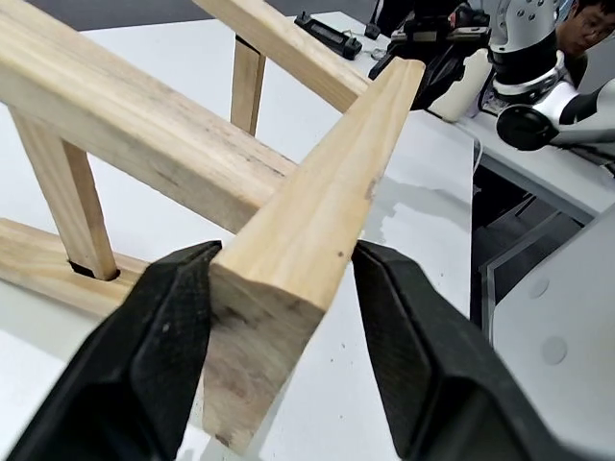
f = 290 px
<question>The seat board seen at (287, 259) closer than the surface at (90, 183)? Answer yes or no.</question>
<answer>Yes.</answer>
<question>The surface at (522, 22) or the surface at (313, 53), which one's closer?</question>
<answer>The surface at (313, 53).</answer>
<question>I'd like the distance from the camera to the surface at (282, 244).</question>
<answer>About 7.1 cm.</answer>
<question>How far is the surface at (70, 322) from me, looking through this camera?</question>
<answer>About 19.1 cm.</answer>
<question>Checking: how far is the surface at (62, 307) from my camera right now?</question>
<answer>About 19.5 cm.</answer>
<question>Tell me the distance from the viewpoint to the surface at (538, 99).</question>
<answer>About 35.4 cm.</answer>
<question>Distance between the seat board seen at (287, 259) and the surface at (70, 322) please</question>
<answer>About 19.9 cm.</answer>
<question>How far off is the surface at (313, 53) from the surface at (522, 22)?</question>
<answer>About 27.6 cm.</answer>
